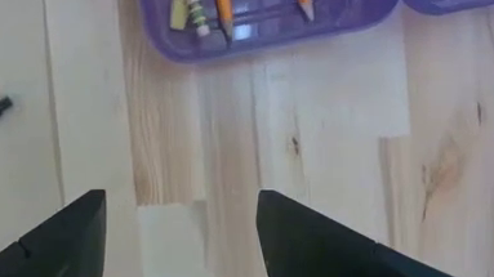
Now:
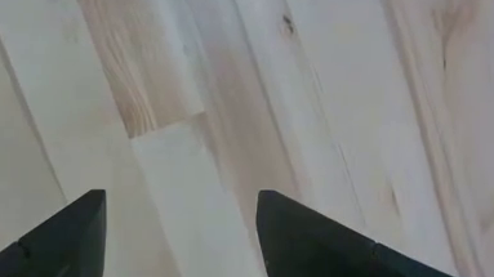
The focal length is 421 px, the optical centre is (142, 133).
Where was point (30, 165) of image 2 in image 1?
[48, 205]
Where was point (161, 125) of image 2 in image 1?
[166, 202]
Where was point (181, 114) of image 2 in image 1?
[185, 196]
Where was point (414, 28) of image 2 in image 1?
[404, 177]
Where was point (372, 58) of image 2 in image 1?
[361, 192]
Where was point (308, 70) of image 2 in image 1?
[303, 188]
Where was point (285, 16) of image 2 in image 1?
[294, 138]
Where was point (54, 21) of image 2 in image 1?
[102, 93]
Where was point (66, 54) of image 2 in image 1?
[103, 122]
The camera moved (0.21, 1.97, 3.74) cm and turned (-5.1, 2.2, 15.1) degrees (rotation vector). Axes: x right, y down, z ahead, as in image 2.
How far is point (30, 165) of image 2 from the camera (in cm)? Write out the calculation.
Match in image 1: (48, 205)
Lens distortion: small
Without the rotation = (48, 205) rotated by (5.1, -2.2, -15.1) degrees = (50, 192)
Parallax in y = 192 - 165 = 27 px
Pixels from centre = 192 - 133 = 59 px
Depth = (focal length * move down - pixels from centre * move ahead) / parallax = (421 * 1.97 - 59 * 3.74) / 27 = (829.37 - 220.66) / 27 = 608.71 / 27 = 22.5 cm
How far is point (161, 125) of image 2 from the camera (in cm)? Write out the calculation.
Match in image 1: (166, 202)
Lens distortion: small
Without the rotation = (166, 202) rotated by (5.1, -2.2, -15.1) degrees = (162, 158)
Parallax in y = 158 - 125 = 33 px
Pixels from centre = 158 - 133 = 25 px
Depth = (focal length * move down - pixels from centre * move ahead) / parallax = (421 * 1.97 - 25 * 3.74) / 33 = (829.37 - 93.5) / 33 = 735.87 / 33 = 22.3 cm
